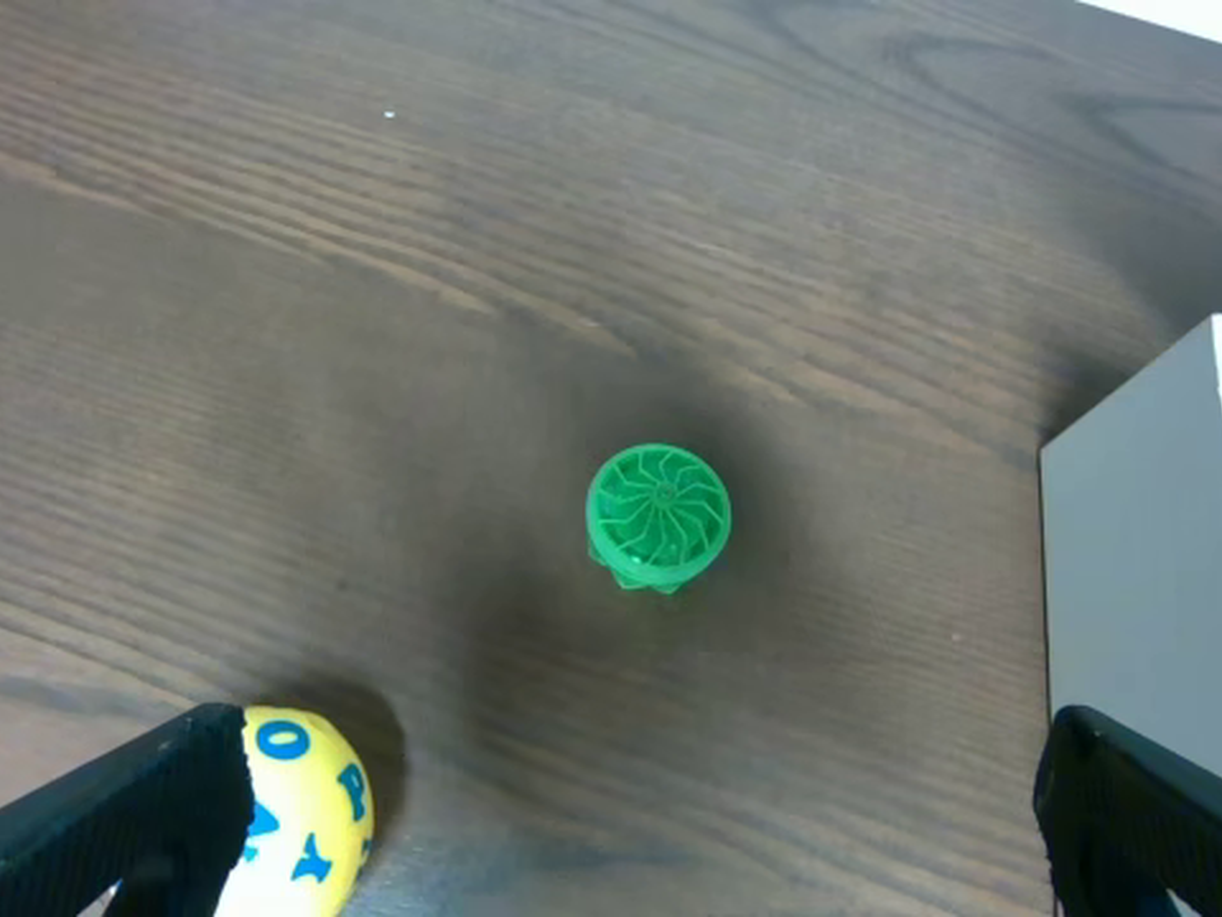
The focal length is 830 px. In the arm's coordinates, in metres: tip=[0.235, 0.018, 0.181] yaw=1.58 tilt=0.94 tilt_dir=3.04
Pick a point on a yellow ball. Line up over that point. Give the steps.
Yellow ball: pixel (306, 852)
Where the gripper would land: (542, 837)
Gap right in the image: about -0.061 m
Gap up in the image: about -0.006 m
Image right, in the arm's axes = (cos(yaw), sin(yaw)) = (cos(1.58), sin(1.58)) = (-0.009, 1.000)
Image up, in the arm's axes = (-sin(yaw), cos(yaw)) = (-1.000, -0.009)
Move = gap right * image right + gap up * image up = -0.061 * (-0.009, 1.000) + (-0.006) * (-1.000, -0.009) = (0.007, -0.061) m
Goal = tip + move = (0.235, 0.018) + (0.007, -0.061) = (0.242, -0.043) m
Distance to move = sqrt(0.007^2 + (-0.061)^2) = 0.061 m
Already lined up (within 0.02 m)? 0.061 >= 0.02, so no
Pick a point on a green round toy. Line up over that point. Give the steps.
Green round toy: pixel (658, 495)
Where the gripper would land: (542, 837)
Gap right in the image: about 0.033 m
Gap up in the image: about 0.111 m
Image right, in the arm's axes = (cos(yaw), sin(yaw)) = (cos(1.58), sin(1.58)) = (-0.009, 1.000)
Image up, in the arm's axes = (-sin(yaw), cos(yaw)) = (-1.000, -0.009)
Move = gap right * image right + gap up * image up = 0.033 * (-0.009, 1.000) + 0.111 * (-1.000, -0.009) = (-0.111, 0.032) m
Goal = tip + move = (0.235, 0.018) + (-0.111, 0.032) = (0.124, 0.050) m
Distance to move = sqrt((-0.111)^2 + 0.032^2) = 0.116 m
Already lined up (within 0.02 m)? 0.116 >= 0.02, so no
